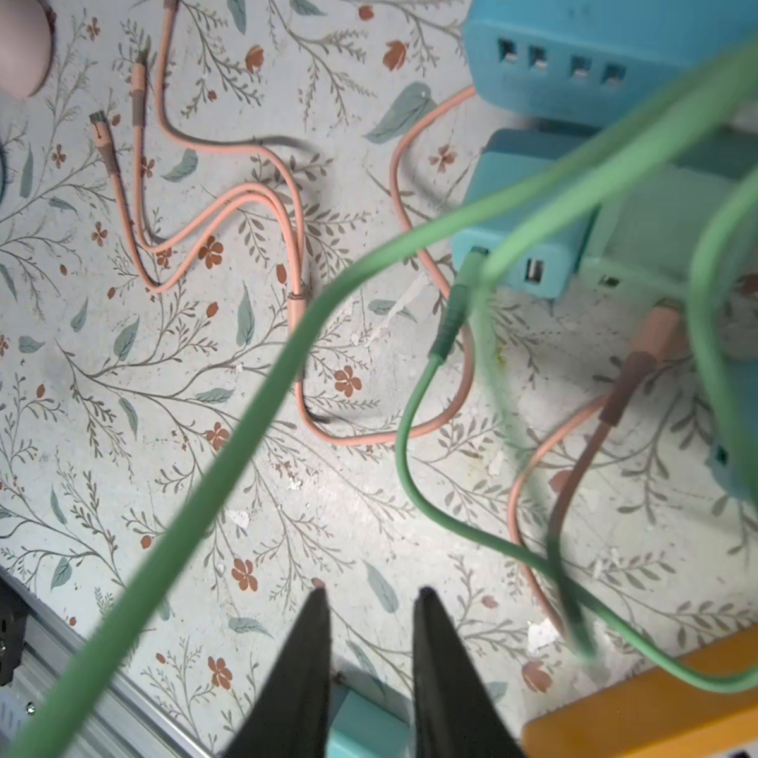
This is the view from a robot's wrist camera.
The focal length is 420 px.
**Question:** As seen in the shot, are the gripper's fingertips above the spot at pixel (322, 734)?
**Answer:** Yes

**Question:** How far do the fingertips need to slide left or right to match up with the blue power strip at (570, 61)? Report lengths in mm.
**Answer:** Right 54 mm

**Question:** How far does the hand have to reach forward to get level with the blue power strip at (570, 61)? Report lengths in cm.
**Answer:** 8.3 cm

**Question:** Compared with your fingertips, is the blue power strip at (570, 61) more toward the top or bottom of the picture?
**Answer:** Top

